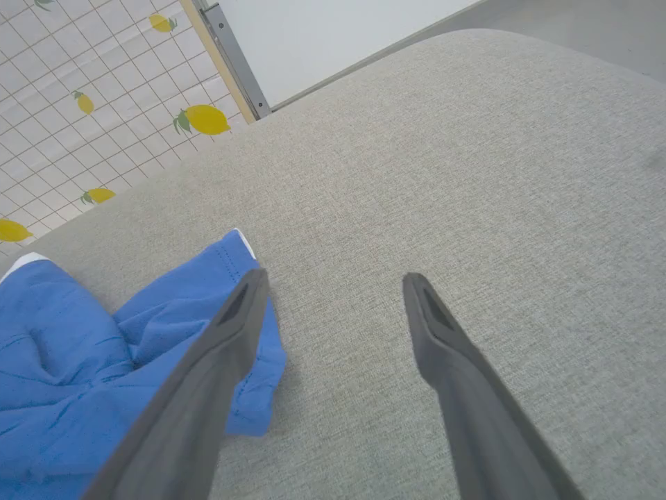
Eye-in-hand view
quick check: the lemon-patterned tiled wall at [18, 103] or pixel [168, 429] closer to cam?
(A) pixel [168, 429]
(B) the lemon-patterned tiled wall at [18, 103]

(A)

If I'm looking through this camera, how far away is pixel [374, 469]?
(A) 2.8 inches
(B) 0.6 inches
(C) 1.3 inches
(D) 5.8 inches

(D)

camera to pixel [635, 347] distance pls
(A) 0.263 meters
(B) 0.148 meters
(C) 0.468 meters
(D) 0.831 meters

(B)

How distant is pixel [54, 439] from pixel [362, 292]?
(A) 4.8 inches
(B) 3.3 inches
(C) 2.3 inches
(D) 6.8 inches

(D)

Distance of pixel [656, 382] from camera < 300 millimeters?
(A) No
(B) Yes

(B)

